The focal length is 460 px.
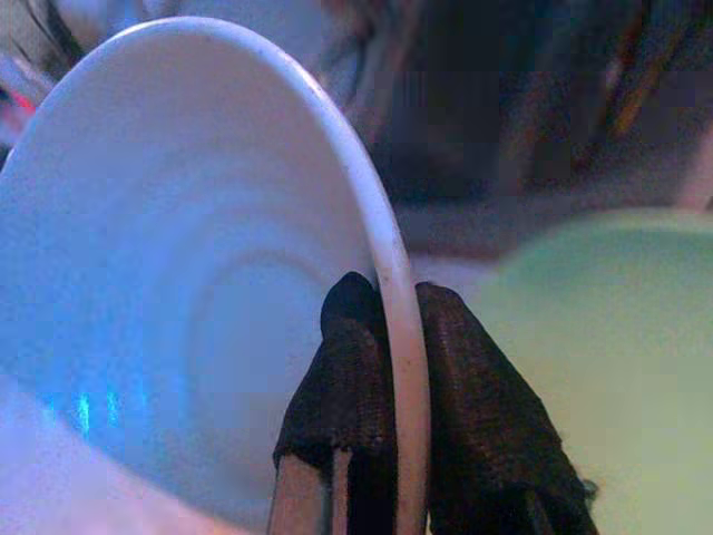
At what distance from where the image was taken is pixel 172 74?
10.8 centimetres

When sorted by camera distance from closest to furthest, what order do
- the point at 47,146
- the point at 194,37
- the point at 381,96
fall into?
the point at 194,37 < the point at 47,146 < the point at 381,96

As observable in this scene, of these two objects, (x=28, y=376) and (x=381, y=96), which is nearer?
(x=28, y=376)

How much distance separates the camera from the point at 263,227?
0.423ft

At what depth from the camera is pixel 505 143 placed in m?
0.47

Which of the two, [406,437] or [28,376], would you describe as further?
[28,376]

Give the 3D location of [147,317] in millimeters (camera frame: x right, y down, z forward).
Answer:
(-75, 18, 159)

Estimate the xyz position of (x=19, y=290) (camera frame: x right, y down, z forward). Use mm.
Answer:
(-116, 8, 153)

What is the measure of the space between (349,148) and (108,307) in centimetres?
12.9

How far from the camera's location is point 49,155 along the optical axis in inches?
5.47

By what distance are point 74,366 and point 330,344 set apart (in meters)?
0.14

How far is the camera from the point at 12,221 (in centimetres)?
14.6

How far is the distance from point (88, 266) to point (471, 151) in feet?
1.27

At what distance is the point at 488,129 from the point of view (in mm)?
464

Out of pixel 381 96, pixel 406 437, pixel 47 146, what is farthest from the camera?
pixel 381 96

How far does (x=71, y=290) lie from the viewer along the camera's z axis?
0.517 feet

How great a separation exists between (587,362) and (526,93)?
1.303 ft

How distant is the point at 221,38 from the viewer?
0.09 metres

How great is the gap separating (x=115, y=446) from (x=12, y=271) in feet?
0.23

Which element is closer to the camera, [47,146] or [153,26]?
[153,26]

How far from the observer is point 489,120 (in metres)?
0.47

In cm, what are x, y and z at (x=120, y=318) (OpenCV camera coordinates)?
(-8.5, 1.8, 16.0)
